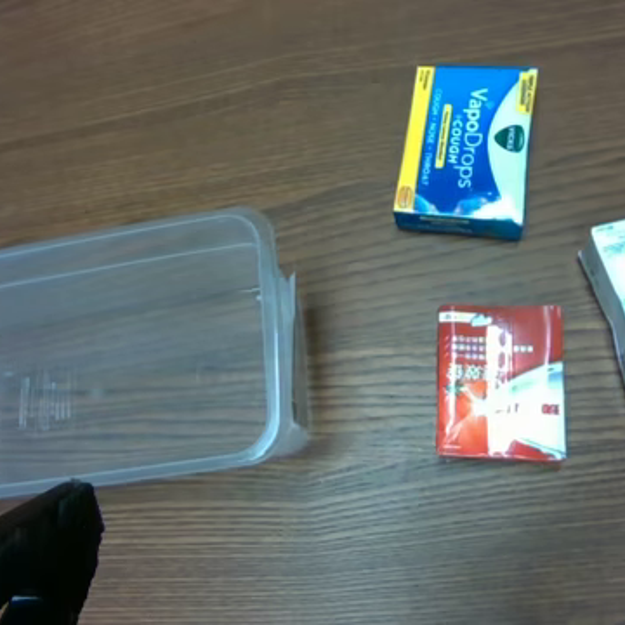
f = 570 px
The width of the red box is 7 cm.
